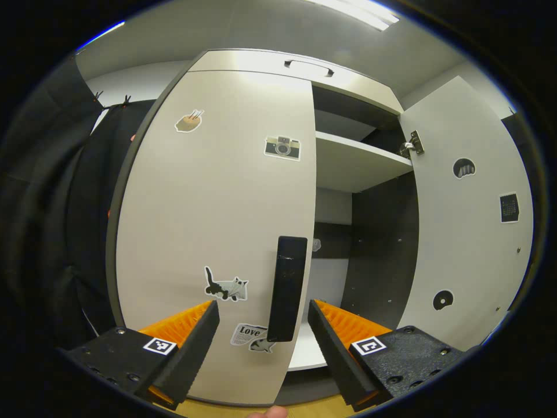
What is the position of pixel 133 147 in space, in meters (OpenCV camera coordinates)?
(-0.205, -0.102, 0.193)

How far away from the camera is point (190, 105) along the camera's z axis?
228 millimetres

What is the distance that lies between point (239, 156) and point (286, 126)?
0.296 feet

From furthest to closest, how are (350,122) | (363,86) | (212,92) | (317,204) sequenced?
1. (317,204)
2. (350,122)
3. (363,86)
4. (212,92)

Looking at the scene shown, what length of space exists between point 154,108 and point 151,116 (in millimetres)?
23

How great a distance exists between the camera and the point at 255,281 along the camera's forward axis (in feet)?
0.658

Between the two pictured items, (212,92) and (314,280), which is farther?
(314,280)

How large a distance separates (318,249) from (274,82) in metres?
0.512

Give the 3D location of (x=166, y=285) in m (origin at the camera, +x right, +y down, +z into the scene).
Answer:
(-0.133, 0.106, 0.177)

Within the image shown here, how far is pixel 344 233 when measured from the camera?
55.9 cm

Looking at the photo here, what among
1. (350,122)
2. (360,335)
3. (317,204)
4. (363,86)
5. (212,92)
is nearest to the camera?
(360,335)

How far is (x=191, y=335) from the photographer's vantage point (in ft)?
0.251

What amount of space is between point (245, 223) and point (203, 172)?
3.49 inches

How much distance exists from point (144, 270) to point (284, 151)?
0.835ft

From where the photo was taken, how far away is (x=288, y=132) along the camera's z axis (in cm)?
24.7

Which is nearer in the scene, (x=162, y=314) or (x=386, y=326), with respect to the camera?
(x=162, y=314)

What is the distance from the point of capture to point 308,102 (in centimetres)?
27.1

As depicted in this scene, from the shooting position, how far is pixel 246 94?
25.1 centimetres

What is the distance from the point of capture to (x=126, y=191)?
0.182 m

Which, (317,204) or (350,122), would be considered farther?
(317,204)

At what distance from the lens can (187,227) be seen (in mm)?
196

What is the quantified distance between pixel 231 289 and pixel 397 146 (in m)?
0.499

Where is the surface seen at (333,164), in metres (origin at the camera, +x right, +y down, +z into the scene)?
(0.119, -0.109, 0.379)
